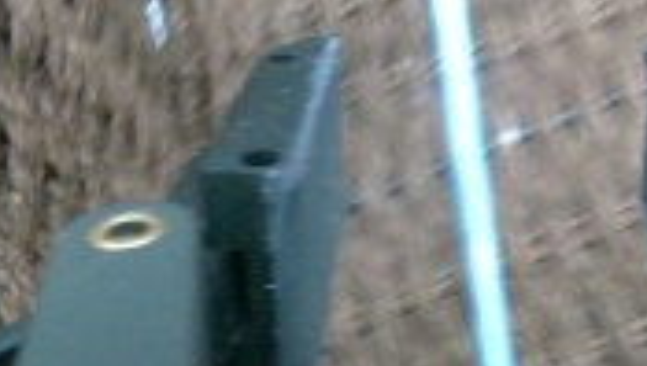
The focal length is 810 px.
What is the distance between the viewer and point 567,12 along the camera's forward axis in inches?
7.58

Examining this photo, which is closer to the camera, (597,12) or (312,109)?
(312,109)

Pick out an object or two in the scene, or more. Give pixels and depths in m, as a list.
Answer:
- brown woven basket [31, 9]: 0.137 m

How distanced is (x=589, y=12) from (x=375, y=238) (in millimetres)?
77

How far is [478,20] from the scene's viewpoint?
19.7 cm

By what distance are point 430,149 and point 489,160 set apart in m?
0.015

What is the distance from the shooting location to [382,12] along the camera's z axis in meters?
0.204

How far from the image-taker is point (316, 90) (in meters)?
0.101

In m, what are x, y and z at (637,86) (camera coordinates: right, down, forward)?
(0.076, -0.023, 0.184)

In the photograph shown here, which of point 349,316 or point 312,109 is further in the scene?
point 349,316

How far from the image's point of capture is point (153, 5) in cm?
21.1

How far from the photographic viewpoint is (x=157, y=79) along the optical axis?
0.194 meters

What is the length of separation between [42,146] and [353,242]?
83mm

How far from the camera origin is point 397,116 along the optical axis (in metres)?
0.196

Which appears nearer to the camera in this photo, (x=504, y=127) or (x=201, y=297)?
(x=201, y=297)

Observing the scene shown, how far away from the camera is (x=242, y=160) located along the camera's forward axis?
0.281 ft

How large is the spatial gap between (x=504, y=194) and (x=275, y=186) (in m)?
0.114

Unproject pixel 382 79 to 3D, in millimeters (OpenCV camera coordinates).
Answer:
(15, -26, 199)
